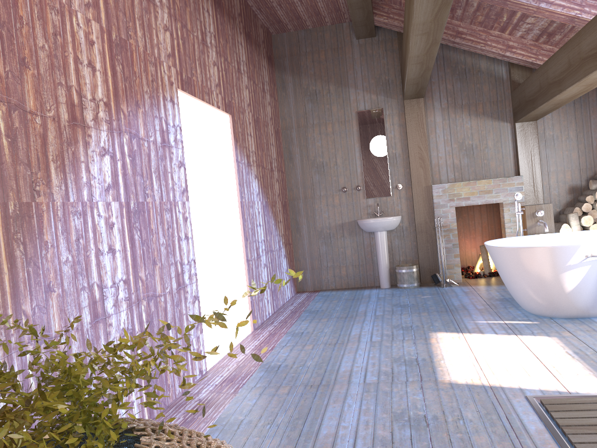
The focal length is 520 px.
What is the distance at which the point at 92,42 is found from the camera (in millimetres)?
2822

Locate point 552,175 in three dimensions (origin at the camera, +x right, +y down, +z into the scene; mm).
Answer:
(3283, -628, 6670)

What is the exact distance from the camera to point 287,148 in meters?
7.28

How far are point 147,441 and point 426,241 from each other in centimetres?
630

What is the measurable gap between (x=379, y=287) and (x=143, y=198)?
4427 millimetres

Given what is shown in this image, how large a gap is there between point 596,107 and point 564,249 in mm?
3355

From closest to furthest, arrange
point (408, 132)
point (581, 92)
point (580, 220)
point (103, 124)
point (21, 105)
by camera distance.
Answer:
point (21, 105) → point (103, 124) → point (581, 92) → point (580, 220) → point (408, 132)

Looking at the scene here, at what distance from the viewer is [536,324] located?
14.1 feet

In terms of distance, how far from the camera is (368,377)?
340 cm

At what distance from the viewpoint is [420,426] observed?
2597 millimetres

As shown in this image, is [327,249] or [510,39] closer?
[510,39]

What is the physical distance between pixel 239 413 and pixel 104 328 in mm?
925

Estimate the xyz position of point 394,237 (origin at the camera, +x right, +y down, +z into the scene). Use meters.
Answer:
(1.31, 0.19, 7.07)

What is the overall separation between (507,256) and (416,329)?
100 cm

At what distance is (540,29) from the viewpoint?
559 cm

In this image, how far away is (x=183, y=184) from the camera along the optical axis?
382cm

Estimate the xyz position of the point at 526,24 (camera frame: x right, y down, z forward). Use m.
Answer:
(2.47, -2.15, 5.59)

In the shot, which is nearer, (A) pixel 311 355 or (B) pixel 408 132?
(A) pixel 311 355

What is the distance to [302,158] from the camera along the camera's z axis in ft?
23.8

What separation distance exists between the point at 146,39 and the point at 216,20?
1664 mm

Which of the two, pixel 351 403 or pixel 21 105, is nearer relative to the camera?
pixel 21 105

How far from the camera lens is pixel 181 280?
363 cm

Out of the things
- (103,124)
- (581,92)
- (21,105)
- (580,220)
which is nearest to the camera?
(21,105)
